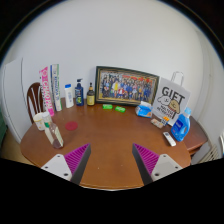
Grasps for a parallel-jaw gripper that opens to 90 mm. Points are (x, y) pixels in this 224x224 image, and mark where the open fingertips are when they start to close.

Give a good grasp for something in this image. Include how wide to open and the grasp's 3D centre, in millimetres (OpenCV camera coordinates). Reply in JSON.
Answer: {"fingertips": [[42, 121], [52, 120]], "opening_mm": 58, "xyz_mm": [-291, 43, 307]}

